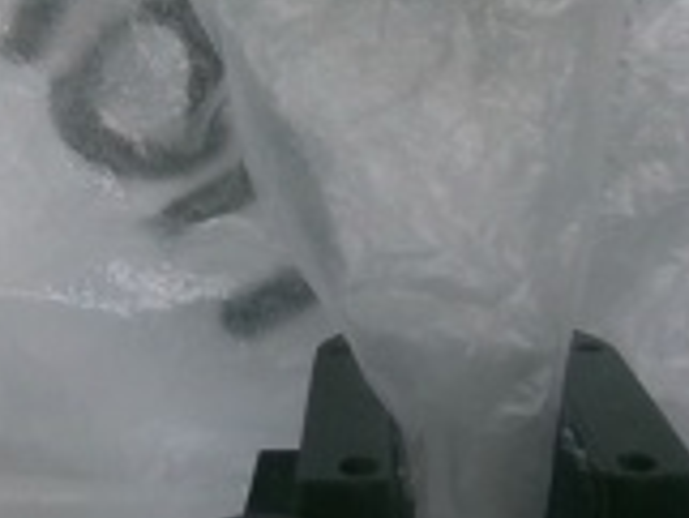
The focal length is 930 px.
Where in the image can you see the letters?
[117,92]

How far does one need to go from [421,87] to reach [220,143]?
33 mm

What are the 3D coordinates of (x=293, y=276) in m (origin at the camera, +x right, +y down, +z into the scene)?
(-0.007, 0.003, 0.137)

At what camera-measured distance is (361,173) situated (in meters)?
0.125

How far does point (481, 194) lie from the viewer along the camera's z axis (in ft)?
0.396

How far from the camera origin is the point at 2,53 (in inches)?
5.93

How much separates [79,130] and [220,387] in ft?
0.150

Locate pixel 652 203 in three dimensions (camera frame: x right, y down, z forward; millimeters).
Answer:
(49, -9, 147)

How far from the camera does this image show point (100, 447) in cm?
13.4

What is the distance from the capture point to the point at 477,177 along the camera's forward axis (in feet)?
0.402

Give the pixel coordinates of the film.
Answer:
[477,477]

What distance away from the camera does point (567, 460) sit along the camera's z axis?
81 millimetres

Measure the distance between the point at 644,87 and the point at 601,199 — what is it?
25 millimetres

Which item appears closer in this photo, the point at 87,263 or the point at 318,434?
the point at 318,434

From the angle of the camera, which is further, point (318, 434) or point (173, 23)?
point (173, 23)

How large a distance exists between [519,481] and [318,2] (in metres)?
0.081

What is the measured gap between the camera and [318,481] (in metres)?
0.075

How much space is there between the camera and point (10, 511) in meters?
0.129

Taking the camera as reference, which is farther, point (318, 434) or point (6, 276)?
point (6, 276)
